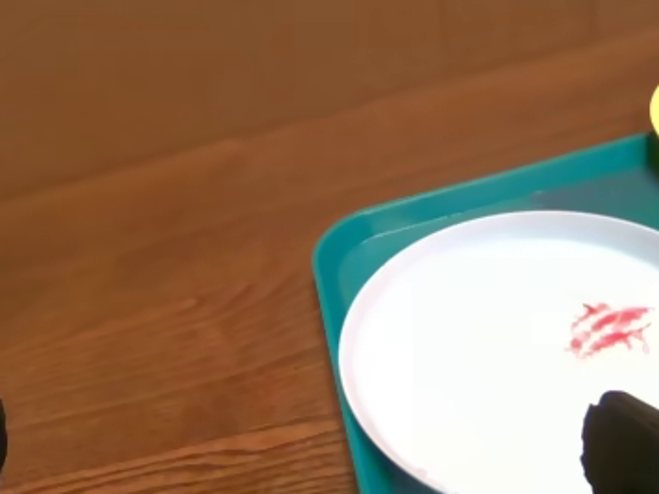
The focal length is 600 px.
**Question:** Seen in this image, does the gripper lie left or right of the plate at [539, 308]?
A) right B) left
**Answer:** B)

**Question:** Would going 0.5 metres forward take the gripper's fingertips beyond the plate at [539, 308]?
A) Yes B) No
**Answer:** A)

